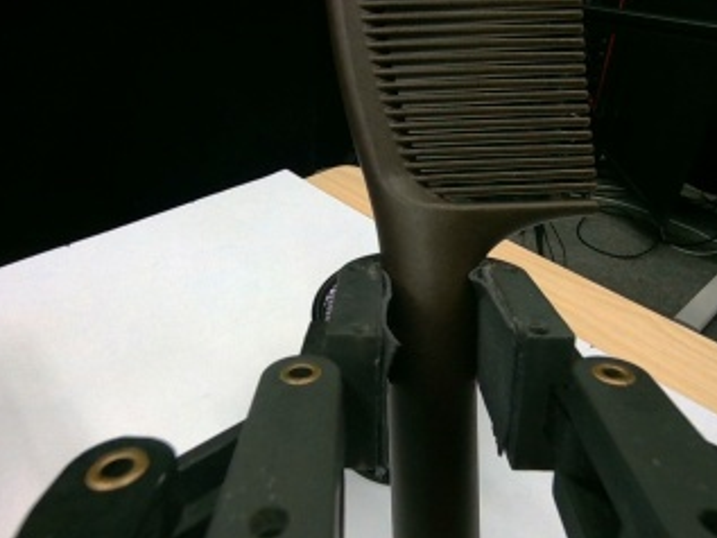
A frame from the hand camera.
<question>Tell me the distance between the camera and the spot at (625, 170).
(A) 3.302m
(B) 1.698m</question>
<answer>B</answer>
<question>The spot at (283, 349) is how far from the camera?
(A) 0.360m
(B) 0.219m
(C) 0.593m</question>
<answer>A</answer>
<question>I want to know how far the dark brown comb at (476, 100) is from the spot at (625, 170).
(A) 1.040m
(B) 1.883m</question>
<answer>B</answer>
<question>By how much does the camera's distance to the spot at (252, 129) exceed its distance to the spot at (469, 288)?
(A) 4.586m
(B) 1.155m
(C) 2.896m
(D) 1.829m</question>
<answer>B</answer>
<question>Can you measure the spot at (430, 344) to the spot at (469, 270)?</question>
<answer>0.017m.</answer>
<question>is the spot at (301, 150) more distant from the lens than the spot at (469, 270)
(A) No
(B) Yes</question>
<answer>B</answer>
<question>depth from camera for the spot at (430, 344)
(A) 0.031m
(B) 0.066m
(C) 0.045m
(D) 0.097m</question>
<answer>D</answer>
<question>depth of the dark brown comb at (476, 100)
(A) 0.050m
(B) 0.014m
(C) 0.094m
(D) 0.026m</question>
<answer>C</answer>
